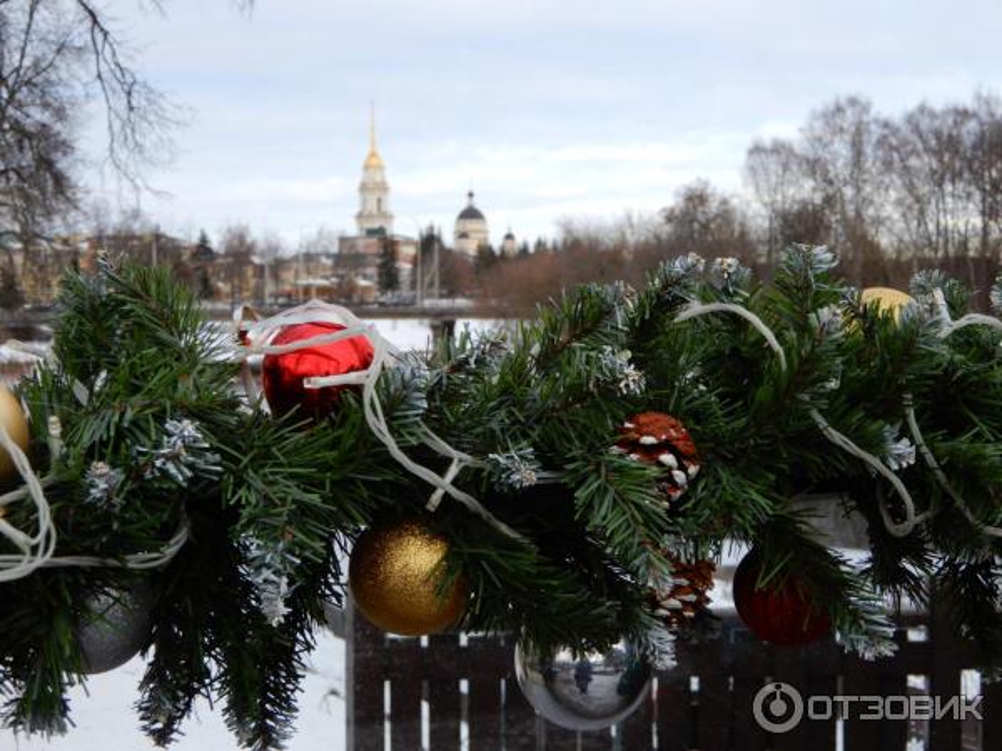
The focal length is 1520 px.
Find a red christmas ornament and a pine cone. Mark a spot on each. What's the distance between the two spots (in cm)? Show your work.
Red christmas ornament: at (311, 366), depth ≈ 70.1 cm
Pine cone: at (662, 449), depth ≈ 69.9 cm
Difference across the image ≈ 16.6 cm
Depth difference = 70.1 - 69.9 = 0.2 cm
Straight-line distance = √(difference across the image² + depth difference²) = √(16.6² + 0.2²) = 16.6 cm
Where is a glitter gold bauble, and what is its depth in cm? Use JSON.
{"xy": [404, 579], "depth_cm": 72.4}
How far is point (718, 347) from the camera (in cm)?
77.2
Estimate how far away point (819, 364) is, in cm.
70.3
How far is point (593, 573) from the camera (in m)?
0.754
